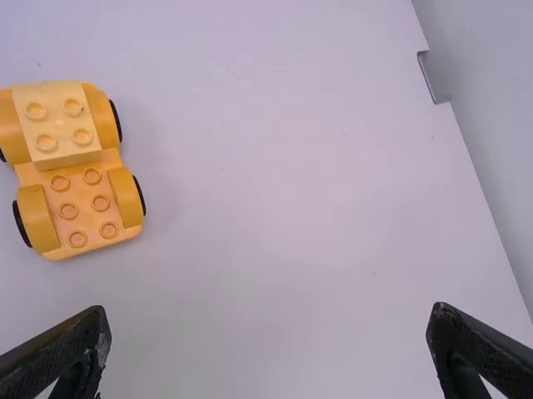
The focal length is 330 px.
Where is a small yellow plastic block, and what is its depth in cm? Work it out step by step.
Location: (60, 132)
Opposite edges: (44, 83), (69, 164)
Size in pixels = √((69 - 44)² + (164 - 83)²) = 85 px
True size ≈ 4.3 cm
Depth = focal length × true size / size in pixels = 330 × 4.3 / 85 = 16.7 cm
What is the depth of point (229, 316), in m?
0.22
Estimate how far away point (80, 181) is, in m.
0.18
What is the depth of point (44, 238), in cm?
16.1
